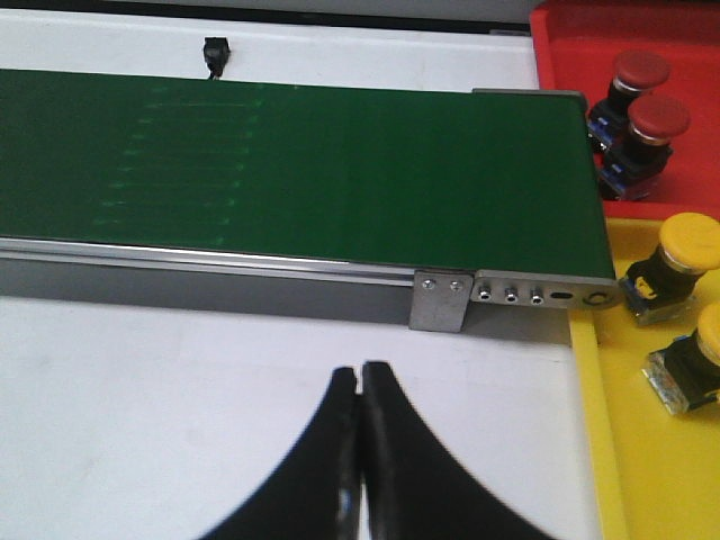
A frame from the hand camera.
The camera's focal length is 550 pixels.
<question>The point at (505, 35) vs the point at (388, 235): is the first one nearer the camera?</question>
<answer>nope</answer>
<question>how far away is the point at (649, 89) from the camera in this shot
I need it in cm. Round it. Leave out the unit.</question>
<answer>38</answer>
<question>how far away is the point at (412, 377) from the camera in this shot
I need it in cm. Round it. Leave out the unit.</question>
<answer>34</answer>
